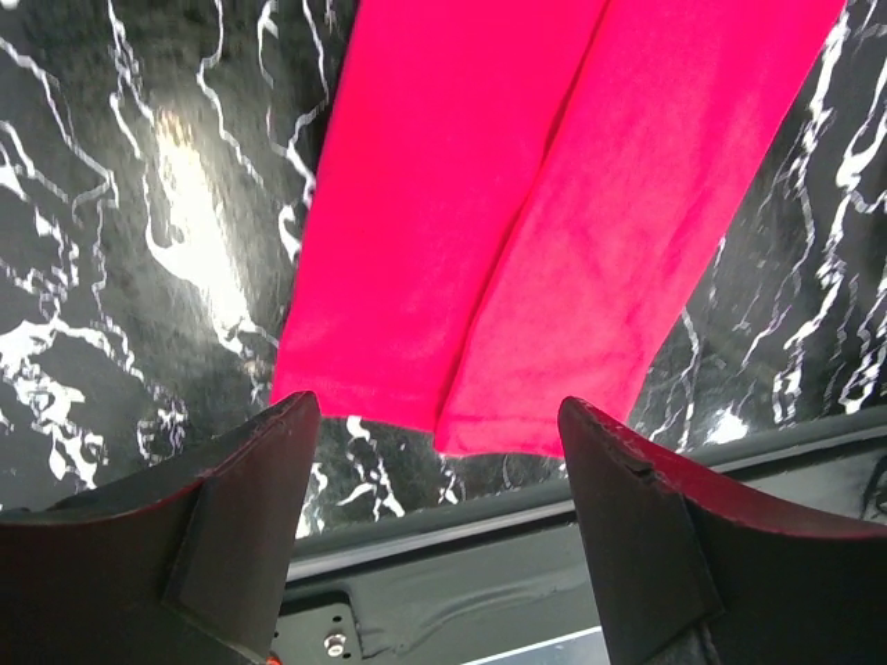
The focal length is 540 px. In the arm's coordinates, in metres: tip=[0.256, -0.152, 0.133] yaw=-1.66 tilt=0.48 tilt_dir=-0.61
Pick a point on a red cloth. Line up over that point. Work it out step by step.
Red cloth: at (537, 166)
Where the gripper would land: (378, 271)
Gap right in the picture: about 0.073 m
Gap up in the picture: about 0.046 m
Picture right, in the arm's axes = (cos(yaw), sin(yaw)) = (cos(-1.66), sin(-1.66)) = (-0.089, -0.996)
Picture up, in the arm's axes = (-sin(yaw), cos(yaw)) = (0.996, -0.089)
Move = gap right * picture right + gap up * picture up = 0.073 * (-0.089, -0.996) + 0.046 * (0.996, -0.089) = (0.039, -0.077) m
Goal = tip + move = (0.256, -0.152) + (0.039, -0.077) = (0.295, -0.229) m
Length of the move = sqrt(0.039^2 + (-0.077)^2) = 0.086 m
Lined up to begin with (within 0.02 m)? 0.086 >= 0.02, so no
